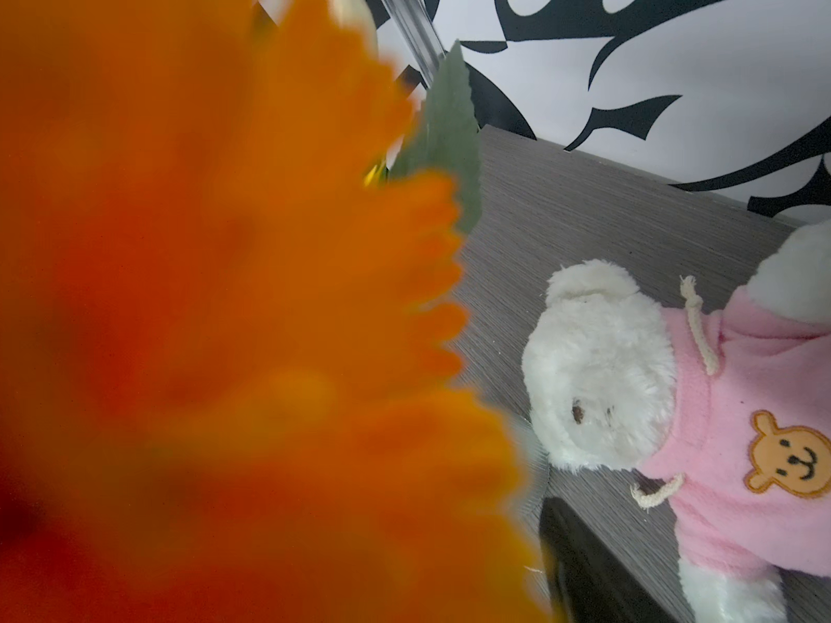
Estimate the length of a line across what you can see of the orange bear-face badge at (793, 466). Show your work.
Actual size ≈ 3.0 cm
Edges: (790, 493), (799, 426)
Size in pixels = √((799 − 790)² + (493 − 426)²) = 68 px
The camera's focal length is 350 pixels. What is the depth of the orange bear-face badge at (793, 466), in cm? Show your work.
Distance = focal length × actual size ÷ size in pixels = 350 × 3.0 ÷ 68 = 15.4 cm
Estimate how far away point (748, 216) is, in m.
0.297
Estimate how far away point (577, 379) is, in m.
0.214
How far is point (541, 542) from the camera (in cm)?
9.3
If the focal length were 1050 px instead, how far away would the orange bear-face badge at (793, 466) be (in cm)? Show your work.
Distance = focal length × actual size ÷ size in pixels = 1050 × 3.0 ÷ 68 = 46.3 cm
